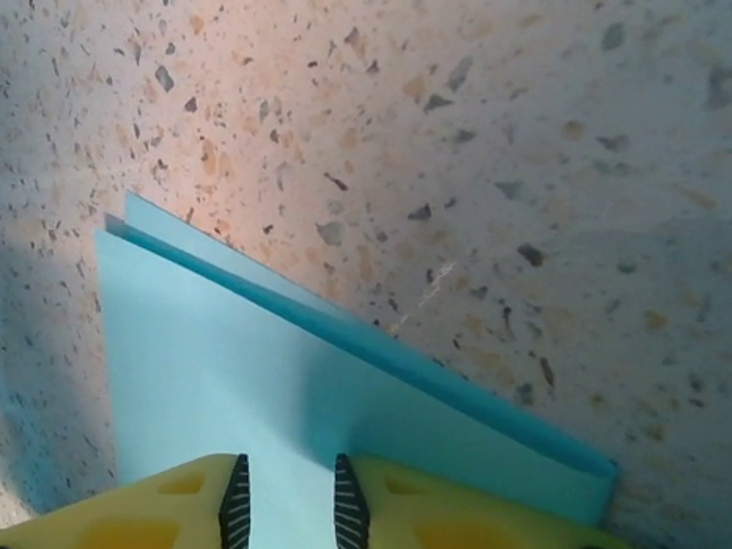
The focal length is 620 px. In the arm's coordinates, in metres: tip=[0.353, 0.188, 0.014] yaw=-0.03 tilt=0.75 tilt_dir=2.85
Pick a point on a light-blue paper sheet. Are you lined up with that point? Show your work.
Light-blue paper sheet: at (230, 359)
Where the gripper would land if lowered straight down: (321, 463)
Gap right in the image ≈ -0.020 m
Gap up in the image ≈ 0.012 m
Image right, in the arm's axes = (cos(yaw), sin(yaw)) = (cos(-0.03), sin(-0.03)) = (1.000, -0.030)
Image up, in the arm's axes = (-sin(yaw), cos(yaw)) = (0.030, 1.000)
Move = gap right × image right + gap up × image up = -0.020 × (1.000, -0.030) + 0.012 × (0.030, 1.000) = (-0.020, 0.013) m
New position = tip + move = (0.353, 0.188) + (-0.020, 0.013) = (0.333, 0.201) m
Length of the move = √((-0.020)² + 0.013²) = 0.024 m
Lined up (within 0.02 m)? 0.024 ≥ 0.02, so no
